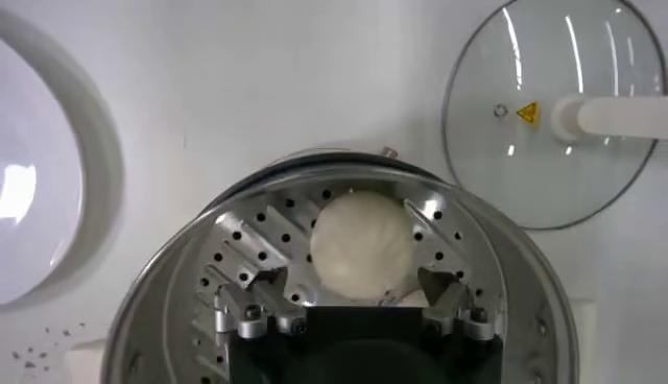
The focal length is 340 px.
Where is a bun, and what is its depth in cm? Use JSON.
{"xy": [362, 249], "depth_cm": 23.2}
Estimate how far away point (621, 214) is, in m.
0.455
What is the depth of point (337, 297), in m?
0.274
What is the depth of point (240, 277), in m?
0.265
